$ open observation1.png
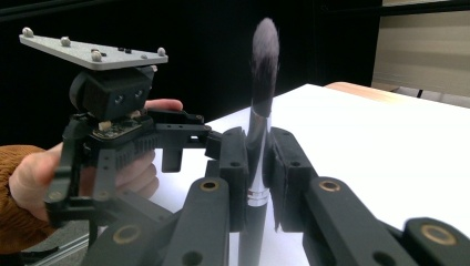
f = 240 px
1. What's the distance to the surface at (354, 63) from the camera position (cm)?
119.2 centimeters
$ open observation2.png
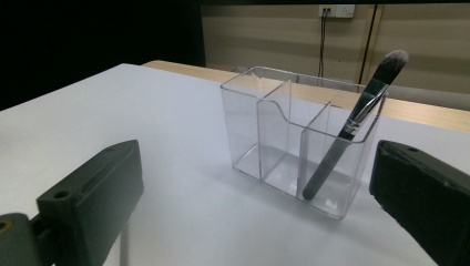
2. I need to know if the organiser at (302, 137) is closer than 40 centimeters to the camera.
yes
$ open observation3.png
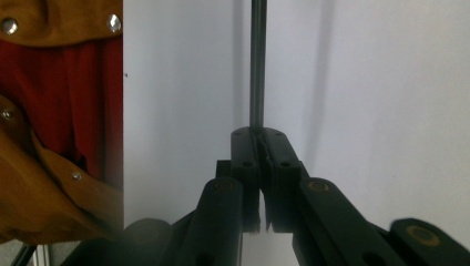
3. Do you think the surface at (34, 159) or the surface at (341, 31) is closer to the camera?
the surface at (341, 31)
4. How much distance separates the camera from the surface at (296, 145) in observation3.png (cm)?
15.3 centimeters
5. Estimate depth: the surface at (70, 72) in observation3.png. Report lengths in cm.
21.1 centimeters
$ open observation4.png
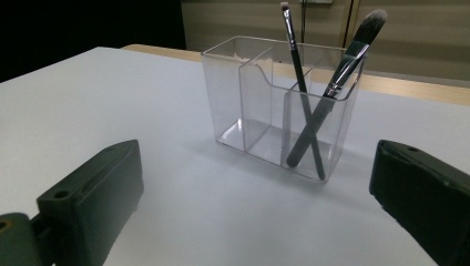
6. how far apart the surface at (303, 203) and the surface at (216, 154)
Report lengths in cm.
10.0 centimeters
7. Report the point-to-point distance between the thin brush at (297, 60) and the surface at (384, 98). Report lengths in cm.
19.2 centimeters
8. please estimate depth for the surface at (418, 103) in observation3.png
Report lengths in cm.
13.7 centimeters
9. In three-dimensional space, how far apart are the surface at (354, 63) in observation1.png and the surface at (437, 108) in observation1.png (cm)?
86.2 centimeters
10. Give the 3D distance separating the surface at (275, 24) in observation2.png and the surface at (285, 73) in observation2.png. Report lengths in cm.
134.0 centimeters
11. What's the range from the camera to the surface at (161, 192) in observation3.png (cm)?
17.3 centimeters
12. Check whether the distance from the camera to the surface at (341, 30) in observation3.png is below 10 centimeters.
no
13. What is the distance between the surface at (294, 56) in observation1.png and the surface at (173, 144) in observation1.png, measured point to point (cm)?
100.8 centimeters
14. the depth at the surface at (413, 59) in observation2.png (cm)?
116.9 centimeters
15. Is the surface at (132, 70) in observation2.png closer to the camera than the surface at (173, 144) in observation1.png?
no
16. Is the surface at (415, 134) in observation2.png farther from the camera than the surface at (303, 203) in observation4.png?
yes
